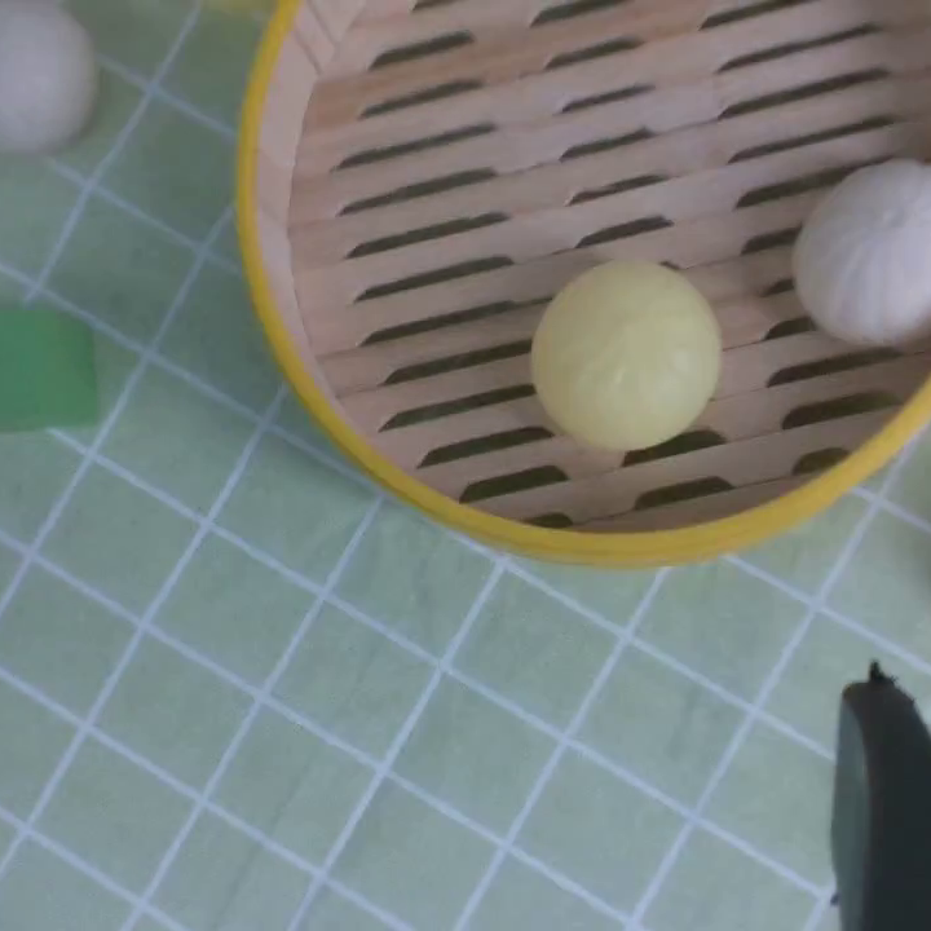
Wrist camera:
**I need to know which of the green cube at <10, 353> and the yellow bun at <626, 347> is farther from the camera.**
green cube

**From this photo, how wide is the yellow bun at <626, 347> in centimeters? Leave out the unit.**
5.5

